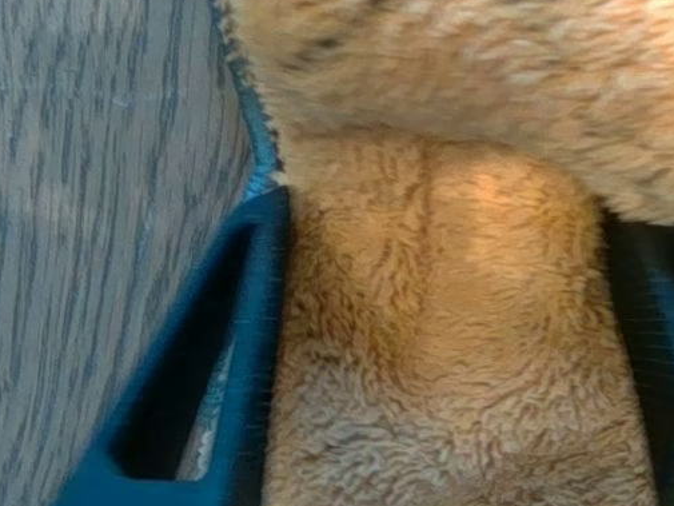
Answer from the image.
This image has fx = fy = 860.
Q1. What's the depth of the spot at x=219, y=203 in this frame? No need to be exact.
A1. Looks like 6 inches.

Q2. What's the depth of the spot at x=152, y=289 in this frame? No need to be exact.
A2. Looks like 6 inches.

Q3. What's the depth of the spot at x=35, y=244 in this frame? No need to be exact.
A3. Looks like 6 inches.

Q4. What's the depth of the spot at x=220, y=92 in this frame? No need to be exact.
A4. Looks like 6 inches.

